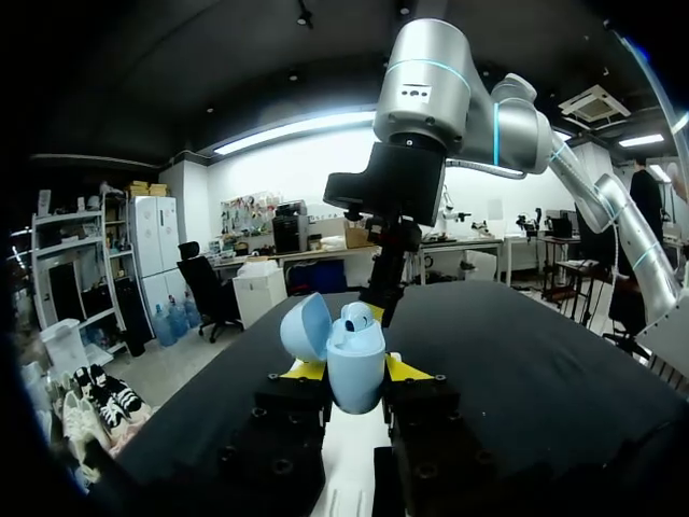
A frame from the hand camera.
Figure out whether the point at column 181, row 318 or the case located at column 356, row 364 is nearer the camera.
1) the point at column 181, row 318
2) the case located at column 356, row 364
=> 2
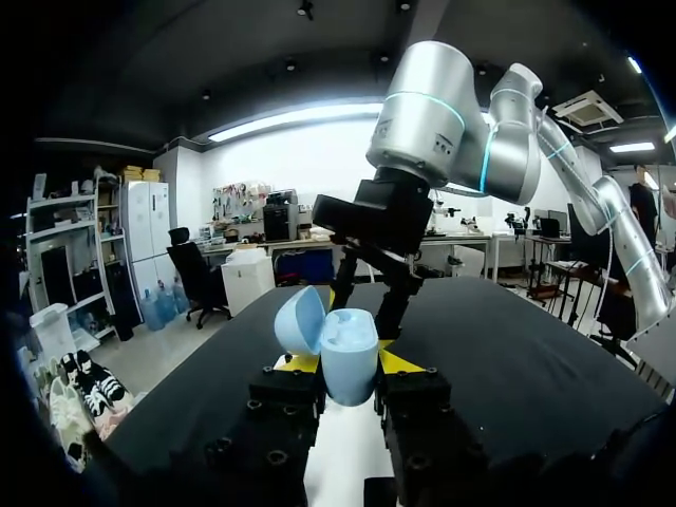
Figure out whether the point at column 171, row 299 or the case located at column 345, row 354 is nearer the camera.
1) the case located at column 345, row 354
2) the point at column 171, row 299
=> 1
